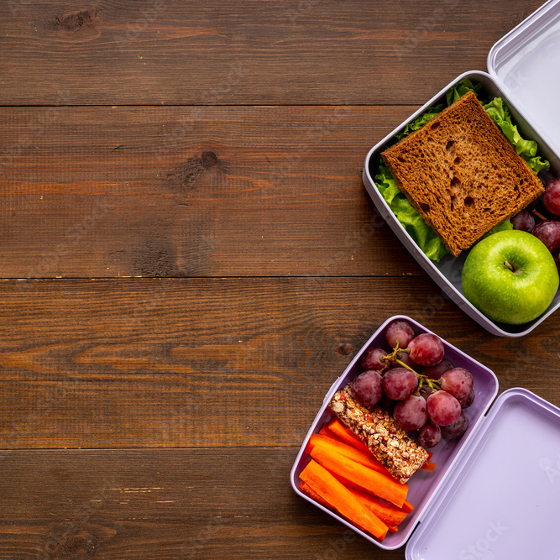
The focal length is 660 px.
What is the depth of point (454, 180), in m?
0.528
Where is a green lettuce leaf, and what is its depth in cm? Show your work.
Location: (409, 216)
Endpoints: (377, 169), (440, 259)
Size in pixels = √((440 - 377)² + (259 - 169)²) = 110 px
Real size ≈ 8.8 cm
Depth = focal length · real size / size in pixels = 660 · 8.8 / 110 = 52.8 cm
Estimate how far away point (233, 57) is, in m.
0.563
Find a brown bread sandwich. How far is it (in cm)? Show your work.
Location: (463, 174)
Endpoints: (417, 130), (510, 217)
Size in pixels = √((510 - 417)² + (217 - 130)²) = 127 px
Real size ≈ 10.1 cm
Depth = focal length · real size / size in pixels = 660 · 10.1 / 127 = 52.5 cm
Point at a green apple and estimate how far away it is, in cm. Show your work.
Location: (510, 277)
Endpoints: (464, 263), (557, 291)
Size in pixels = √((557 - 464)² + (291 - 263)²) = 97 px
Real size ≈ 7.3 cm
Depth = focal length · real size / size in pixels = 660 · 7.3 / 97 = 49.7 cm
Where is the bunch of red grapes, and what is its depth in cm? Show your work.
Location: (416, 385)
Endpoints: (369, 348), (465, 431)
Size in pixels = √((465 - 369)² + (431 - 348)²) = 127 px
Real size ≈ 9.7 cm
Depth = focal length · real size / size in pixels = 660 · 9.7 / 127 = 50.4 cm
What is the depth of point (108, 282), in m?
0.555
